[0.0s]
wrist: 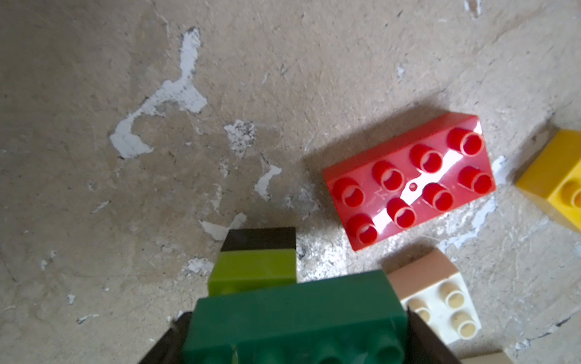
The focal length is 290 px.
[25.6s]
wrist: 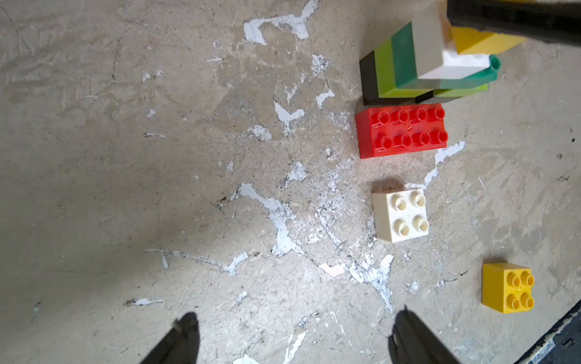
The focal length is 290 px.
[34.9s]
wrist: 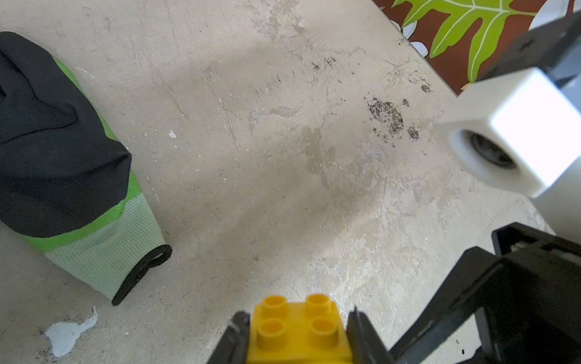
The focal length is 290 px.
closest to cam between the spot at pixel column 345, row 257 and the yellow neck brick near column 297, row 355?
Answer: The yellow neck brick near column 297, row 355
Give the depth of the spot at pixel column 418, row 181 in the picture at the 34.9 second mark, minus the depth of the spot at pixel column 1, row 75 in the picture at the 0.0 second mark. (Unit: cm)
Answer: 24.0 cm
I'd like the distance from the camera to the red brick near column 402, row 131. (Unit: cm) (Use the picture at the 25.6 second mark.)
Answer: 19.9 cm
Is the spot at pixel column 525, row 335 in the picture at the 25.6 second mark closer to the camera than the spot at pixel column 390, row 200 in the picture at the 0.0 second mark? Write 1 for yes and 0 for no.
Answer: 0
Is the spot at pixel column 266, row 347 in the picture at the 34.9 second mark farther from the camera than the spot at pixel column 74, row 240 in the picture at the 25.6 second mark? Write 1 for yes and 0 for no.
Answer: 0
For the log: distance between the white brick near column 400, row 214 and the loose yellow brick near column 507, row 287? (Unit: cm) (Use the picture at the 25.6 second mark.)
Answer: 11.5 cm
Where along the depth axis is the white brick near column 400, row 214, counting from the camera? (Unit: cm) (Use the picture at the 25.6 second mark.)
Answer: 19.7 cm
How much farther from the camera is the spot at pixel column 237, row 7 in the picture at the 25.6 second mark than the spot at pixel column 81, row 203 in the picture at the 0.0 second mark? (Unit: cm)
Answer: 4.9 cm
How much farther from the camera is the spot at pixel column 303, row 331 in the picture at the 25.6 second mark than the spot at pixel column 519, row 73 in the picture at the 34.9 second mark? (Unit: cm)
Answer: 12.0 cm
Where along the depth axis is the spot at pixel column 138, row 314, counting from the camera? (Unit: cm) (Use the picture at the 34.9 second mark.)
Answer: 22.6 cm
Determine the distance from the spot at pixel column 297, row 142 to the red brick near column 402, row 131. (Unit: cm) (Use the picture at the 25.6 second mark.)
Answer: 7.5 cm
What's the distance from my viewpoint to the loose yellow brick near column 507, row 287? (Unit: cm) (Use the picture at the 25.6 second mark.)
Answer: 22.5 cm
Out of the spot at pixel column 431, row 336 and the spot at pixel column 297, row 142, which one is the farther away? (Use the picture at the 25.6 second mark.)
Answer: The spot at pixel column 297, row 142
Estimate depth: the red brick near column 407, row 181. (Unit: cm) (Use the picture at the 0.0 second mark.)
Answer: 11.4 cm
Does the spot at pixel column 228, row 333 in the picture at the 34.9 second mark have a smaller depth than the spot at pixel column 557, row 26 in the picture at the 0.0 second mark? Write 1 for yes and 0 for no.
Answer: 1
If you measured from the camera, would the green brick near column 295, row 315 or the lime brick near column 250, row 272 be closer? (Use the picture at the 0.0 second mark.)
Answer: The green brick
